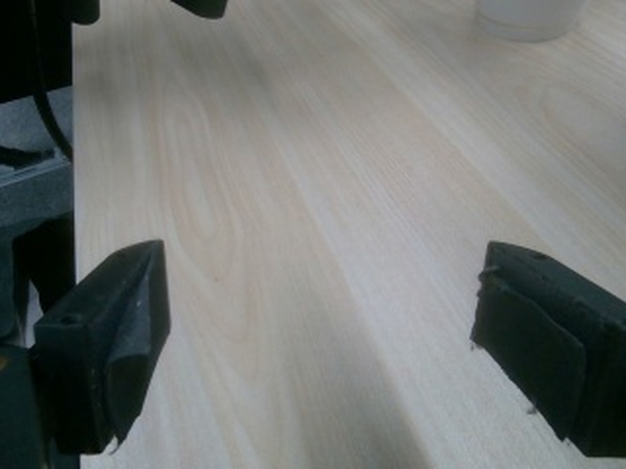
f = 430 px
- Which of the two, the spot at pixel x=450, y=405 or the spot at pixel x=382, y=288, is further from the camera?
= spot at pixel x=382, y=288
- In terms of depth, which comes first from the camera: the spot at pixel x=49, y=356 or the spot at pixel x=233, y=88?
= spot at pixel x=49, y=356
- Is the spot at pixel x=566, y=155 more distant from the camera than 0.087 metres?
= Yes
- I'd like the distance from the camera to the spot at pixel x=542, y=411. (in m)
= 0.080
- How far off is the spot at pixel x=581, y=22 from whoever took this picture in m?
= 0.273
